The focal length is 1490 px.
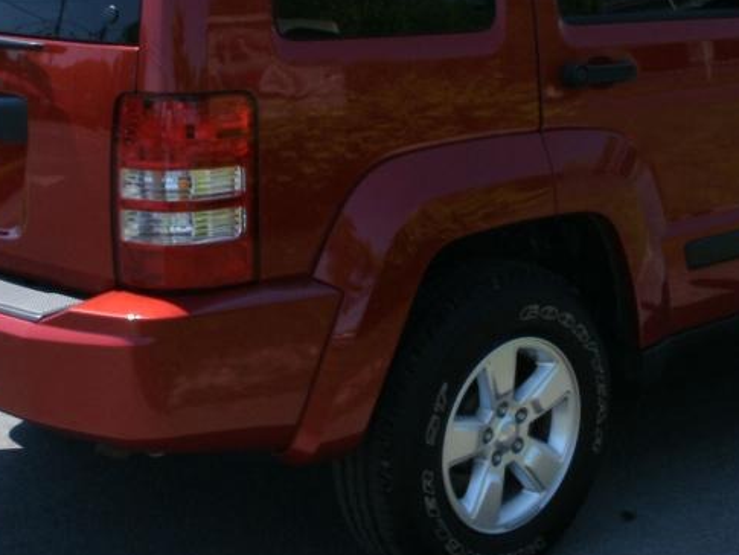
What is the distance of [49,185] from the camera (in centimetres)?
341

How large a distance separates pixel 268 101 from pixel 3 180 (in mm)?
715

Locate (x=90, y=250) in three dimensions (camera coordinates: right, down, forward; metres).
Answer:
(-0.62, -0.06, 3.35)

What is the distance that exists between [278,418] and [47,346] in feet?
1.74

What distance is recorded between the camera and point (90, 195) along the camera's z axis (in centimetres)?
332

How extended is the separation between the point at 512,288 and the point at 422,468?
50 cm

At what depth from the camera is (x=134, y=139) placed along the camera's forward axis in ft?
10.6

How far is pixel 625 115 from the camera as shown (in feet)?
13.1

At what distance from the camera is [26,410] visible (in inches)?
133

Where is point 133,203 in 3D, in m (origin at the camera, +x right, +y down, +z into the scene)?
(-0.51, -0.16, 3.26)

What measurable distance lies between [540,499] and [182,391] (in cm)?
116

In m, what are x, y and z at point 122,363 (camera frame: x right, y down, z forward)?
(-0.52, 0.18, 3.20)

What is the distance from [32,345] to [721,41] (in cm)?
217

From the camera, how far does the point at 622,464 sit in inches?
186

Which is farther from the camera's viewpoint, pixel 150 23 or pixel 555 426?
pixel 555 426

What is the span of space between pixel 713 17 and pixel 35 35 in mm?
1989

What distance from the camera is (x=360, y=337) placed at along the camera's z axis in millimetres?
3427

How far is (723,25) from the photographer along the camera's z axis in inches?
169

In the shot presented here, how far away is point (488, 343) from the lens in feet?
12.1

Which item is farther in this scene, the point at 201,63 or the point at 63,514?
the point at 63,514

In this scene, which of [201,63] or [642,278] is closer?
[201,63]
